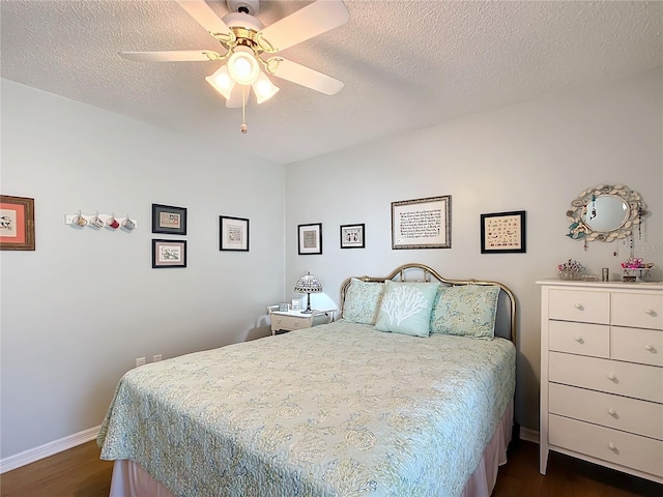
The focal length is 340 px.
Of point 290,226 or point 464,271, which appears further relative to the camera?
point 290,226

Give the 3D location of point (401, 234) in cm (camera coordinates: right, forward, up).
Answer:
(66, 318, 13)

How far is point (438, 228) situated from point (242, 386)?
82.8 inches

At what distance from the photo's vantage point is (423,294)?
103 inches

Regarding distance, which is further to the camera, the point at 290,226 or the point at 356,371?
the point at 290,226

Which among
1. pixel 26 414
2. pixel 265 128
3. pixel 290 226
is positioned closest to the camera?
pixel 26 414

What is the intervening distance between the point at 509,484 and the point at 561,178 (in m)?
2.02

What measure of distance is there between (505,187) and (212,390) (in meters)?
2.46

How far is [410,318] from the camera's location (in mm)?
2535

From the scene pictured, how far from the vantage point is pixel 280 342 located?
2.37m

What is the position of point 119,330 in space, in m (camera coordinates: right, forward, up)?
(-1.69, 2.69, -0.66)

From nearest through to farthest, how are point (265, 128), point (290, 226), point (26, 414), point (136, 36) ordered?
point (136, 36) → point (26, 414) → point (265, 128) → point (290, 226)

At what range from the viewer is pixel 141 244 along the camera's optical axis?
2.84 m

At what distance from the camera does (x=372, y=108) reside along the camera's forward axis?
2600 millimetres

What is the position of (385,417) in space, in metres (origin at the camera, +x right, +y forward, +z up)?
(0.20, 1.24, -0.62)

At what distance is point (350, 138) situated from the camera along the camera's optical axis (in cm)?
328

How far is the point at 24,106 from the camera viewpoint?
7.38 ft

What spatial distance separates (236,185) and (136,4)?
83.6 inches

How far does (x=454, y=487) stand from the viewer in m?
1.29

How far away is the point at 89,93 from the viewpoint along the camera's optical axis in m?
2.37

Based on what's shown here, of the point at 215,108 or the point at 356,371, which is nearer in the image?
the point at 356,371

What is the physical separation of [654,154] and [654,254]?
2.02 ft

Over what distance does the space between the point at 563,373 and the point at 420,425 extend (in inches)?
53.4
